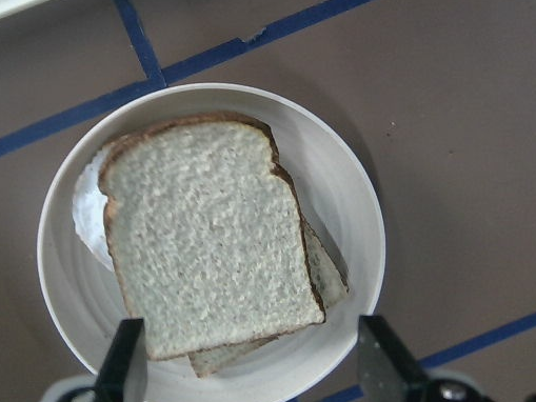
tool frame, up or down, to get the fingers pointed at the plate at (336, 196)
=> up
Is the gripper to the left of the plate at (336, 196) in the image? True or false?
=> true
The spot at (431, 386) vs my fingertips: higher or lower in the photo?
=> lower
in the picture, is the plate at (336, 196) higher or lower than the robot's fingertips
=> higher
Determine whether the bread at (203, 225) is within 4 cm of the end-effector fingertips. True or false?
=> false
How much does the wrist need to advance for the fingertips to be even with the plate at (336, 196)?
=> approximately 13.0 cm
